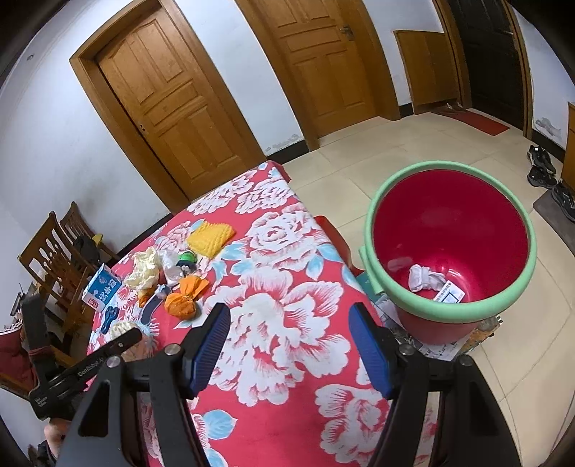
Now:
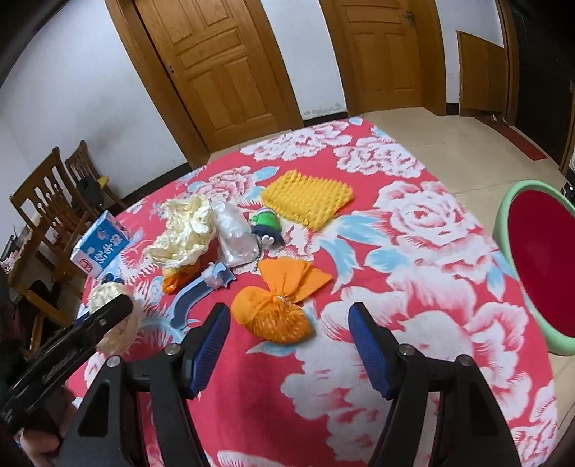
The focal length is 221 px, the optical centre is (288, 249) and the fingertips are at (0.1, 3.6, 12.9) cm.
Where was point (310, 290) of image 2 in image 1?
[199, 290]
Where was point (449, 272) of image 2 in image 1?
[277, 267]
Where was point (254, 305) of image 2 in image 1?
[171, 301]
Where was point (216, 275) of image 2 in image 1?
[161, 291]
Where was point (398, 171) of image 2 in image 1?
[271, 204]
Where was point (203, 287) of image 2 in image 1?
[157, 299]
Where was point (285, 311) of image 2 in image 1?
[183, 301]
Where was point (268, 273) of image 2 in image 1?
[181, 285]
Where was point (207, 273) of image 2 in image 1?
[157, 290]
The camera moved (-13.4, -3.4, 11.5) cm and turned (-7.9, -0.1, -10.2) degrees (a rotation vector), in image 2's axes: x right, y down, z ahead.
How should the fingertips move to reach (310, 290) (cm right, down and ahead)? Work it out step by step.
Same point in image 1: (199, 290)
Lens distortion: too large to triangulate
Depth ≈ 15.4 cm
Right of the camera = (x − centre x) × depth ÷ focal length = (310 − 288) × 15.4 ÷ 221 = 1.5 cm
Down from the camera = (y − centre y) × depth ÷ focal length = (290 − 249) × 15.4 ÷ 221 = 2.9 cm
From the fingertips = (right, down, depth) − fingertips = (1.5, 2.9, 15.4) − (0.1, 3.6, 12.9) = (1.4, -0.7, 2.5) cm
Between the fingers? no
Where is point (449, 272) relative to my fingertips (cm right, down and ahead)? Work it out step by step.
Same point in image 1: (277, 267)
Lens distortion: too large to triangulate
Depth ≈ 13.4 cm
Right of the camera ≈ 12.2 cm
Down from the camera ≈ 1.7 cm
From the fingertips = (right, down, depth) − fingertips = (12.2, 1.7, 13.4) − (0.1, 3.6, 12.9) = (12.1, -1.9, 0.5) cm
Between the fingers? no
